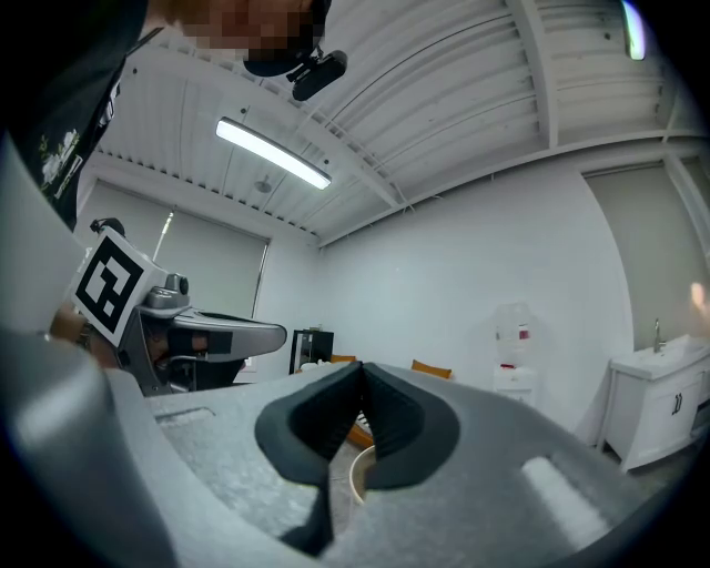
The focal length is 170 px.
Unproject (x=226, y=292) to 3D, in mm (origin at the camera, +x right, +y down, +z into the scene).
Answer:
(-2271, 221, 2422)

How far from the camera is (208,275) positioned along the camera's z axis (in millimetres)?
2233

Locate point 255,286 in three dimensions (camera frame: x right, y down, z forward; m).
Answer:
(-1.905, 0.134, 2.781)

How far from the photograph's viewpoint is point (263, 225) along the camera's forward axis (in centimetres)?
279.1

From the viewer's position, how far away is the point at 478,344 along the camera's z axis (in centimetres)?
130.1

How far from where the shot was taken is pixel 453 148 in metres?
1.404

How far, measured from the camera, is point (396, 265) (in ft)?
7.229

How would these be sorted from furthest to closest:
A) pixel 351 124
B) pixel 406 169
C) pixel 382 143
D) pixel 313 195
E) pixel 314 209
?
pixel 314 209 → pixel 313 195 → pixel 406 169 → pixel 382 143 → pixel 351 124

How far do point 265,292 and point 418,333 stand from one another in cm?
258.0

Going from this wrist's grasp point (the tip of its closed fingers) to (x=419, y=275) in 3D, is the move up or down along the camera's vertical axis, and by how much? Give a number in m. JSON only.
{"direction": "up", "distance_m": 0.099}

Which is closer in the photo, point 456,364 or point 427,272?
point 456,364

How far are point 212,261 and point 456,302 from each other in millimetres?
3611

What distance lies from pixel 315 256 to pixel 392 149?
101.73 inches

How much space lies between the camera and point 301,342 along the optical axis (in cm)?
229.4

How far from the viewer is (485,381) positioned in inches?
45.44

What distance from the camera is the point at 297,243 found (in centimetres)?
332.9

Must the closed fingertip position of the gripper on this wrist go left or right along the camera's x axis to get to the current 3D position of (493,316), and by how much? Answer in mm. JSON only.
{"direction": "right", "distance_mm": 1229}

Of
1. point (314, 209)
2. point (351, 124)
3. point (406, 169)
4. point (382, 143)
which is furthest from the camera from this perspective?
point (314, 209)

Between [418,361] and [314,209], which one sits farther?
[314,209]

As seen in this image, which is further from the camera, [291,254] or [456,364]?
[291,254]

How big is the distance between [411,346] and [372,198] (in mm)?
2112

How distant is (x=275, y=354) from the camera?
2.651 metres

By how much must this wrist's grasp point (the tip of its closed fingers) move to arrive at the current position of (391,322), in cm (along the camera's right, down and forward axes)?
(40.6, 48.8, 194.6)

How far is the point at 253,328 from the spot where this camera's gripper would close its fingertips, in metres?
0.095

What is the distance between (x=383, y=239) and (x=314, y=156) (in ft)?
4.820

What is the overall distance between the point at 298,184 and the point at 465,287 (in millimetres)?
2502

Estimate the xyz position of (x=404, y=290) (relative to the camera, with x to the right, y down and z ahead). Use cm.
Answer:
(55.8, 13.2, 203.3)
